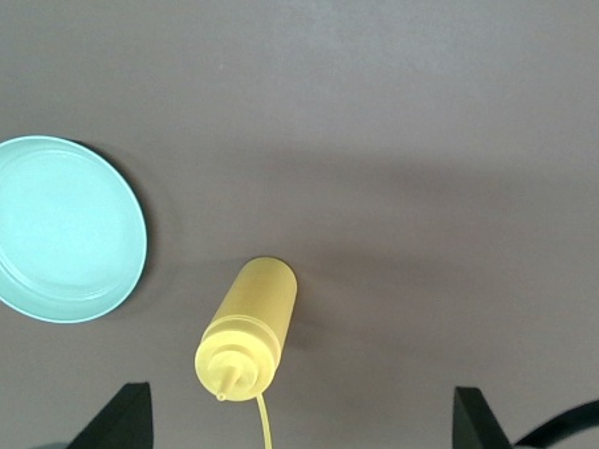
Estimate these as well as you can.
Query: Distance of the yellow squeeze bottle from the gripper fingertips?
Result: 22.9 centimetres
